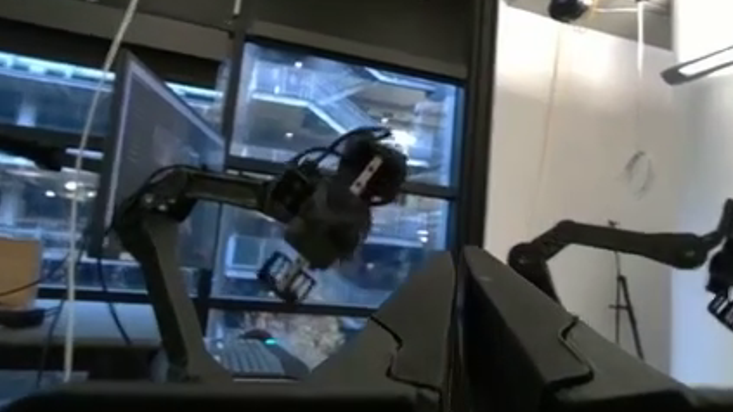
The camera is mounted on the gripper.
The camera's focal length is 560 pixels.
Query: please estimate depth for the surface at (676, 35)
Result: Roughly 312 cm from the viewpoint.
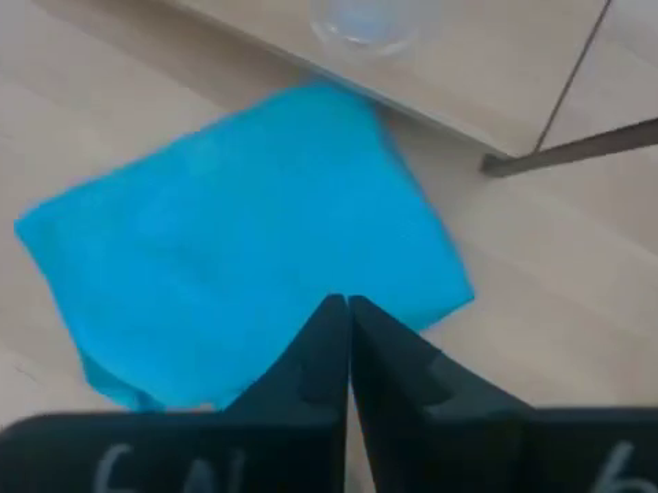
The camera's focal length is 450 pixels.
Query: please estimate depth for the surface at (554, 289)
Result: Roughly 27 cm from the viewpoint.
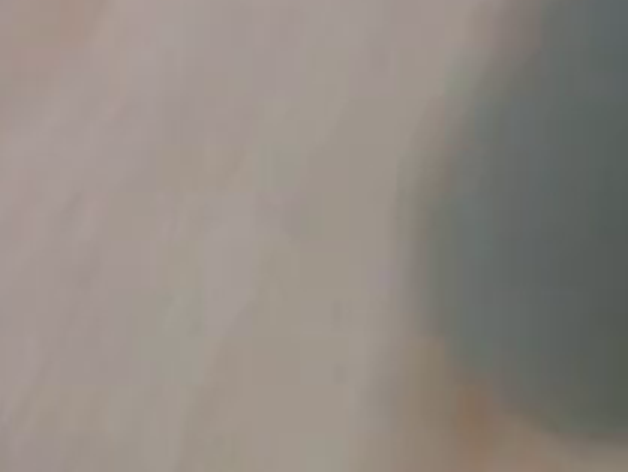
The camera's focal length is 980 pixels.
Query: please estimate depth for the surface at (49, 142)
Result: Roughly 17 cm from the viewpoint.
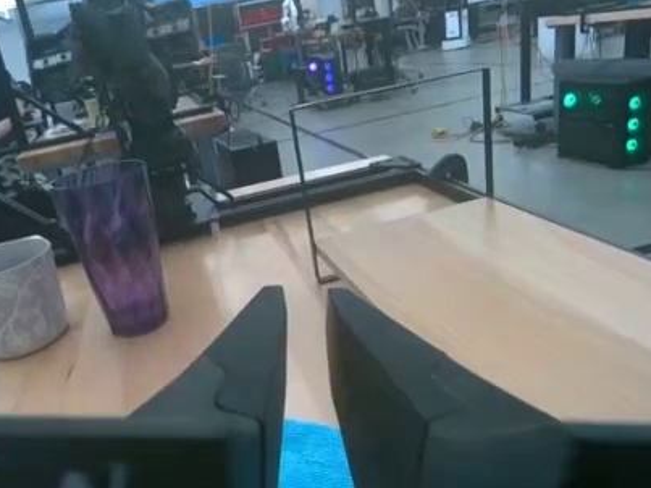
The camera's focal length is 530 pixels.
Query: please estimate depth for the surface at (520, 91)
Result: Roughly 388 cm from the viewpoint.
